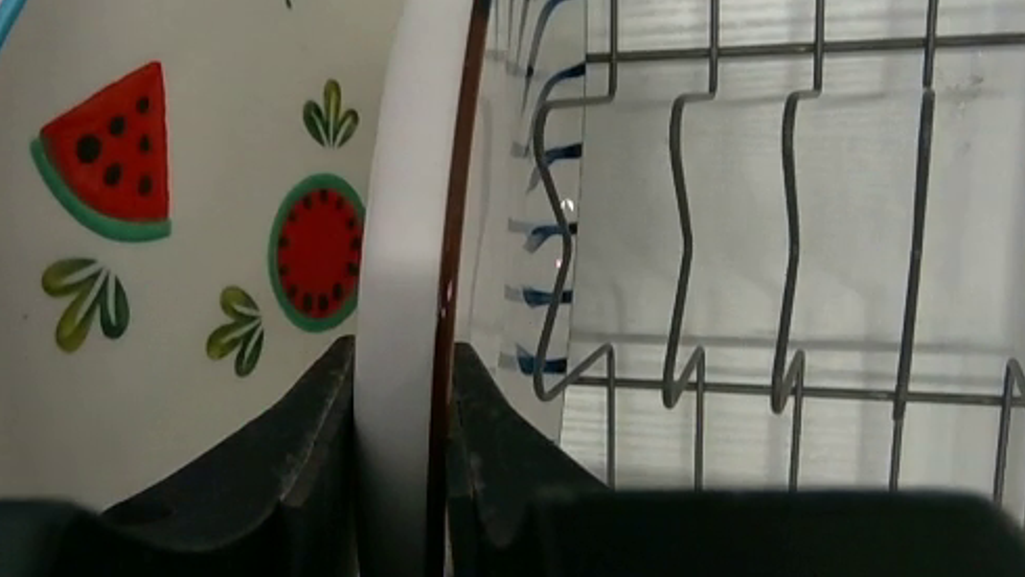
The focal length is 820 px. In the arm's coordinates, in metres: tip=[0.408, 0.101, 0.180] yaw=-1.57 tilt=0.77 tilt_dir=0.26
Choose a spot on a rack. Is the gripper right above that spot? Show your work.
Rack: pixel (791, 371)
Spot straight below the gripper: (528, 250)
Error right in the picture ≈ 0.093 m
Error up in the picture ≈ -0.039 m
Picture right, in the arm's axes = (cos(yaw), sin(yaw)) = (cos(-1.57), sin(-1.57)) = (0.001, -1.000)
Picture up, in the arm's axes = (-sin(yaw), cos(yaw)) = (1.000, 0.001)
Move = error right × picture right + error up × picture up = 0.093 × (0.001, -1.000) + (-0.039) × (1.000, 0.001) = (-0.039, -0.093) m
Target = tip + move = (0.408, 0.101) + (-0.039, -0.093) = (0.369, 0.008) m
Length of the move = √((-0.039)² + (-0.093)²) = 0.101 m
Lined up (within 0.02 m)? 0.101 ≥ 0.02, so no
